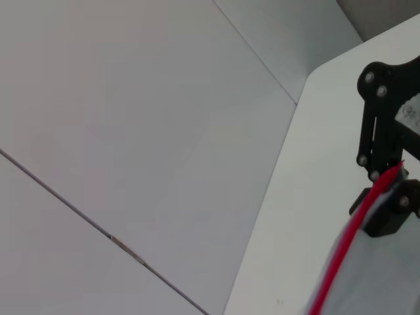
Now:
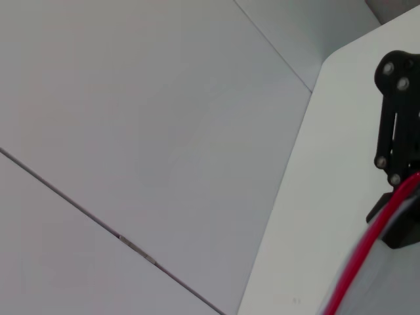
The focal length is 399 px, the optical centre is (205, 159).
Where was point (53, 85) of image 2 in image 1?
[50, 89]
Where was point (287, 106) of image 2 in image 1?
[273, 117]
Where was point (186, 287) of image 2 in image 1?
[173, 288]
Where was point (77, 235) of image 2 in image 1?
[70, 234]
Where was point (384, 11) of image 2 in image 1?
[366, 29]
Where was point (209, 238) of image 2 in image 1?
[197, 241]
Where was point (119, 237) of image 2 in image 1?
[111, 237]
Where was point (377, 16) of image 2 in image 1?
[360, 34]
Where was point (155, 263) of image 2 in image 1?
[145, 264]
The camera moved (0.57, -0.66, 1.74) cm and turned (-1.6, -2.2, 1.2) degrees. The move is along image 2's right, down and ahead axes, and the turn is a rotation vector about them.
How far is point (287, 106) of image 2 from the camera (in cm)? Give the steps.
Same point in image 1: (273, 117)
Lens distortion: small
Without the rotation = (273, 117) rotated by (1.6, 2.2, -1.2) degrees = (288, 104)
Shift in y = 104 - 106 = -2 px, too small to triangulate
Estimated depth ≈ 59.5 cm
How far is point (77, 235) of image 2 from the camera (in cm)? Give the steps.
Same point in image 1: (70, 234)
Lens distortion: small
Without the rotation = (70, 234) rotated by (1.6, 2.2, -1.2) degrees = (89, 224)
Shift in x = 89 - 77 = 12 px
Pixels from centre = 89 - 205 = -116 px
Depth = (focal length × move right - pixels from centre × move ahead) / shift = (399 × 0.57 - (-116) × 1.74) / 12 = (227.43 - (-201.84)) / 12 = 429.27 / 12 = 35.8 cm
